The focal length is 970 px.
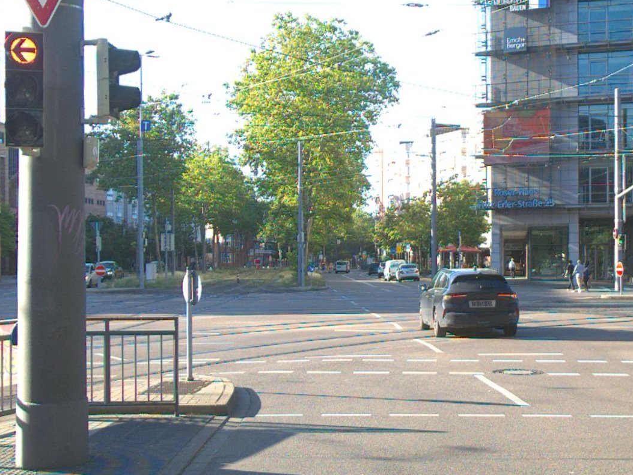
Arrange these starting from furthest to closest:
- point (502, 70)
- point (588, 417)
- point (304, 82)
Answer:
point (304, 82) → point (502, 70) → point (588, 417)

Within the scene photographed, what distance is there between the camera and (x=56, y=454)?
291 inches

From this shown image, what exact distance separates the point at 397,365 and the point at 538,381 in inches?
111

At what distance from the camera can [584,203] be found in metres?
60.6

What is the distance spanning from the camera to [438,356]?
16.4 meters

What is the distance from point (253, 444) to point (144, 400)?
78.9 inches

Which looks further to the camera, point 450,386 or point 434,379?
point 434,379

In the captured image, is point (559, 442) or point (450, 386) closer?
point (559, 442)

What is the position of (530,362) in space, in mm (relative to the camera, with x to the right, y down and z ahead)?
(3408, 1902, 15228)

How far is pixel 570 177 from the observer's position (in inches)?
2441

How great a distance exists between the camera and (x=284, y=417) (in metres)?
9.86

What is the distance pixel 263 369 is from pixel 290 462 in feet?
22.7

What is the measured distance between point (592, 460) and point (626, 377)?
5892 mm

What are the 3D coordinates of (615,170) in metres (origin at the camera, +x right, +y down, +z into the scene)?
(17.97, -3.87, 57.29)

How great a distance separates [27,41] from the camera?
726 cm

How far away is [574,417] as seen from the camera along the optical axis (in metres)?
9.76

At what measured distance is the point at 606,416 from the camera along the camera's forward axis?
389 inches

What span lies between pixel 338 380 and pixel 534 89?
53.1 metres

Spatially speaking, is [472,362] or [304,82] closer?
[472,362]

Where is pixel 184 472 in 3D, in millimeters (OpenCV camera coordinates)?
(-983, 1685, 7358)

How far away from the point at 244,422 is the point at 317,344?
9.51 metres

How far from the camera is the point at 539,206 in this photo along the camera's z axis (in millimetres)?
61797

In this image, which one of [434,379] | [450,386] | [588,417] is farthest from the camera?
[434,379]
